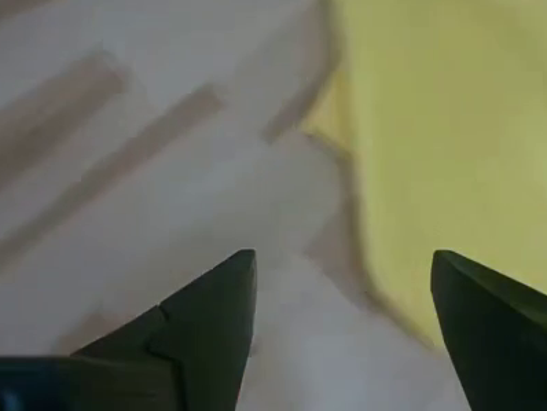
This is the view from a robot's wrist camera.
The horizontal offset in the image from the tool tip to the yellow towel at (528, 109) is 12 cm right.
For the fingertips to be even with the yellow towel at (528, 109), the arm must advance 17 cm.
